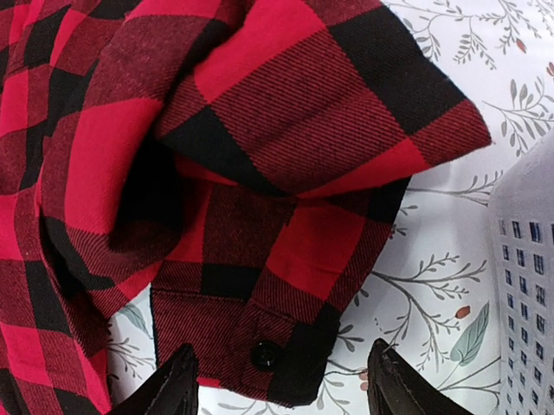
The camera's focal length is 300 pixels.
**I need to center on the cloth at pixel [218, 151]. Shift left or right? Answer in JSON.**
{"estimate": "left"}

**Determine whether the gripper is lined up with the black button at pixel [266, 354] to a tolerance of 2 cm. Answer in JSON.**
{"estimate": true}

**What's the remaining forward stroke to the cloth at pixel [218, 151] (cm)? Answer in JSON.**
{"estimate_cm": 2.0}

